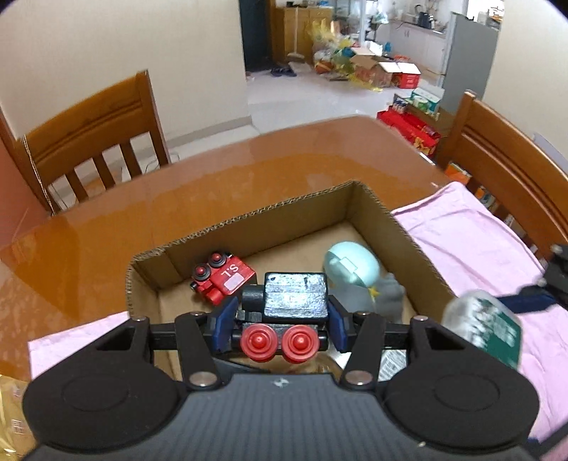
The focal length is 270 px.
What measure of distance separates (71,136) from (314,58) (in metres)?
3.365

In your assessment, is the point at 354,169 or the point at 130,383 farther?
the point at 354,169

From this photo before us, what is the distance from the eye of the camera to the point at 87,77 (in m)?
1.102

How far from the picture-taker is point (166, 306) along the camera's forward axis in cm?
24.9

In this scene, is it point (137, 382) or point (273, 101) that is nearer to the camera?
point (137, 382)

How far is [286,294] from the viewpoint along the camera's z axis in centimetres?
13.4

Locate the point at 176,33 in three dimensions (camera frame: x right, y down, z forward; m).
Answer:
(-0.658, -1.284, 1.192)

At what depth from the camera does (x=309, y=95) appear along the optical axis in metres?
2.339

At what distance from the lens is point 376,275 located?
0.812 feet

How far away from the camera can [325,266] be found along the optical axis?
10.30 inches

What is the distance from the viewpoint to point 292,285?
0.137 metres

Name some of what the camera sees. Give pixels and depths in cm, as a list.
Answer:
- red toy car [224,278]: 23.8 cm
- wooden table [178,199]: 36.9 cm
- pink cloth [479,241]: 30.1 cm
- open cardboard box [408,238]: 22.2 cm

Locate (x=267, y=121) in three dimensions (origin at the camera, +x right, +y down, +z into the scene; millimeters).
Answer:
(-106, -937, 1985)

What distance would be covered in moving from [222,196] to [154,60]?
1581mm

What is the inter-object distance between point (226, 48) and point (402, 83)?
219.1cm

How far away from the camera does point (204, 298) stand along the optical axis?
0.255m

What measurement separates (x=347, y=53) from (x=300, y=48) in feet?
2.307

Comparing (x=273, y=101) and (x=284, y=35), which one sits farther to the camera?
(x=284, y=35)
